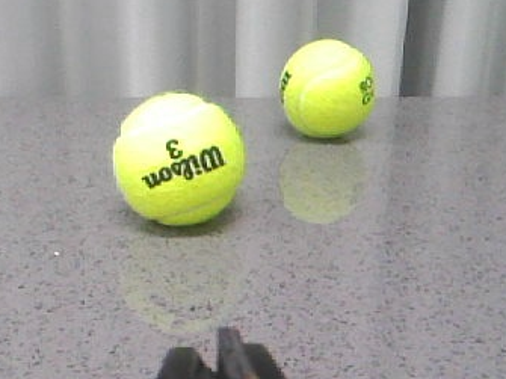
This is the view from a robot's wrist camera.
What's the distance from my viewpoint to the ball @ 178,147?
35.1 cm
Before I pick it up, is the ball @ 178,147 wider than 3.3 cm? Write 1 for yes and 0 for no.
1
